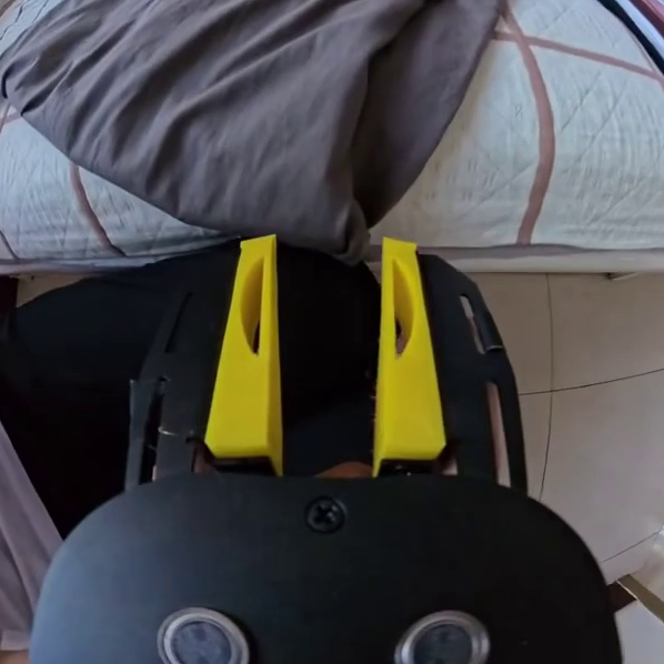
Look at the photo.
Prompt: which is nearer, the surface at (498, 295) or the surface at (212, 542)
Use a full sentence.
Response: When the surface at (498, 295) and the surface at (212, 542) are compared by distance to the camera, the closer is the surface at (212, 542).

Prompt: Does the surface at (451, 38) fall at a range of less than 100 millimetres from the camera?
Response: no

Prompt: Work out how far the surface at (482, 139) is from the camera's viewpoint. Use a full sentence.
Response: The range from the camera to the surface at (482, 139) is 169 millimetres.

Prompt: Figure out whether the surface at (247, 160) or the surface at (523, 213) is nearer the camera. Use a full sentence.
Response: Between the surface at (523, 213) and the surface at (247, 160), the one closer to the camera is the surface at (247, 160).

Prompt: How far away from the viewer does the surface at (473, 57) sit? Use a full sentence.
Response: The surface at (473, 57) appears at a camera distance of 151 millimetres.

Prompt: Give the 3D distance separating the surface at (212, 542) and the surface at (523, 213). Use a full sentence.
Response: Taking depth into account, the surface at (212, 542) and the surface at (523, 213) are 261 millimetres apart.

